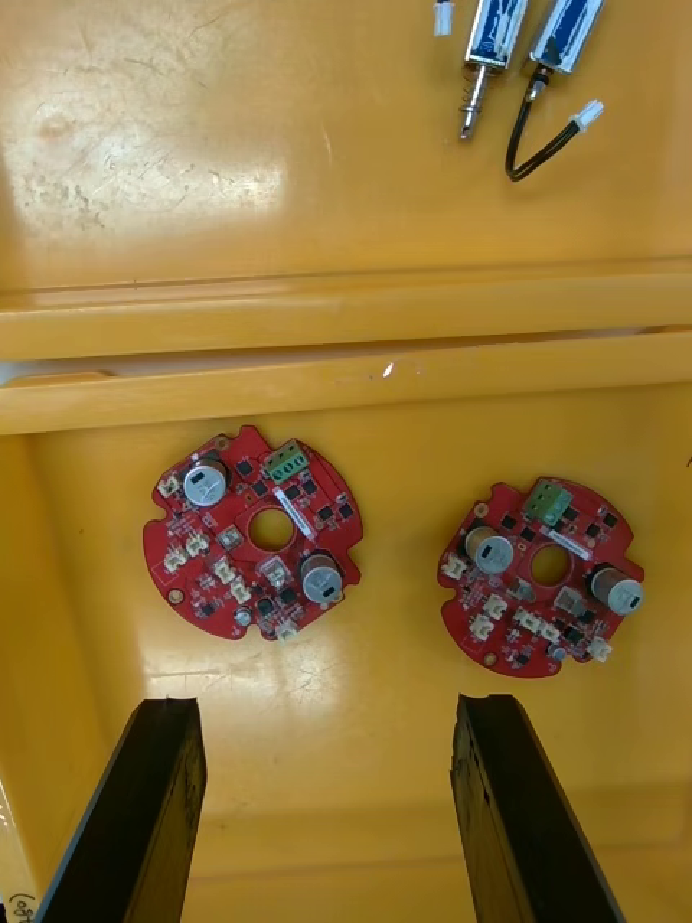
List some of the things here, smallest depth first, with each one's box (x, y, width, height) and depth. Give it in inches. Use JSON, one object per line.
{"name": "small metal solenoid", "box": [460, 0, 68, 140], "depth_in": 7.3}
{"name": "yellow plastic tray", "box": [0, 0, 692, 359], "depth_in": 8.3}
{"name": "red circuit board", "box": [143, 425, 220, 215], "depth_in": 9.5}
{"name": "red circuit board", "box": [438, 477, 206, 201], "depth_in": 9.8}
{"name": "yellow plastic tray", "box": [0, 332, 692, 591], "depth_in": 11.6}

